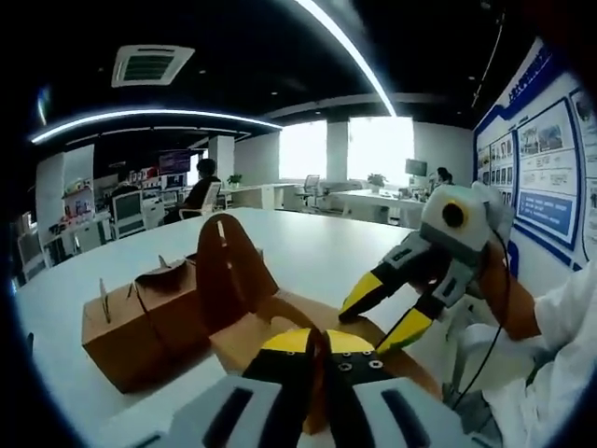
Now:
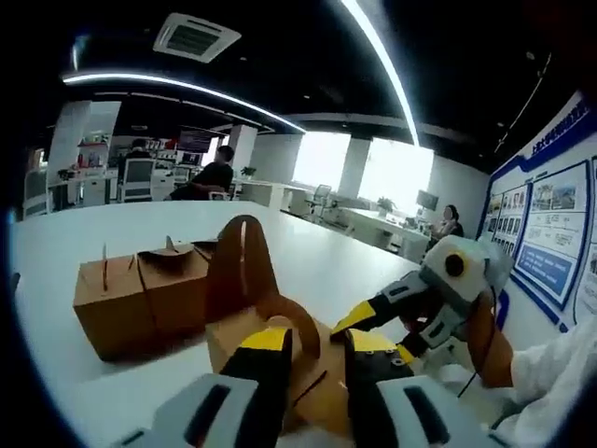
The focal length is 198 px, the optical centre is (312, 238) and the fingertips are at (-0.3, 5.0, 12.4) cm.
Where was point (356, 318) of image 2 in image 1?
[363, 292]
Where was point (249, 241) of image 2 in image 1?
[230, 241]
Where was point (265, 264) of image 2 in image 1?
[255, 264]
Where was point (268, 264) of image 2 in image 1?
[259, 263]
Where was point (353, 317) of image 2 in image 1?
[359, 292]
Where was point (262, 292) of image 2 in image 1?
[259, 295]
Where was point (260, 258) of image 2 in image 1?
[248, 258]
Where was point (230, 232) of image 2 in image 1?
[207, 236]
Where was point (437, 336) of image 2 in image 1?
[452, 293]
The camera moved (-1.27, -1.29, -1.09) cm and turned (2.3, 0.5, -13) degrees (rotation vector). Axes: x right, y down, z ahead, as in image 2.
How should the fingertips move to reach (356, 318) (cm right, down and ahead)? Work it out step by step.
In image 1: (363, 292)
Lens distortion: too large to triangulate
Estimated depth ≈ 16.7 cm
Right of the camera ≈ 4.0 cm
Down from the camera ≈ 7.3 cm
From the fingertips = (right, down, depth) - fingertips = (4.0, 7.3, 16.7) - (-0.3, 5.0, 12.4) = (4.3, 2.3, 4.3) cm
Would the fingertips close on that exact spot? no
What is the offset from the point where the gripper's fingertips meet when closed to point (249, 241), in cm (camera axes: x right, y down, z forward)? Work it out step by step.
In image 1: (230, 241)
Lens distortion: too large to triangulate
Estimated depth ≈ 15.9 cm
Right of the camera ≈ -5.3 cm
Down from the camera ≈ 0.2 cm
From the fingertips = (right, down, depth) - fingertips = (-5.3, 0.2, 15.9) - (-0.3, 5.0, 12.4) = (-5.0, -4.8, 3.5) cm
Would the fingertips close on that exact spot? no
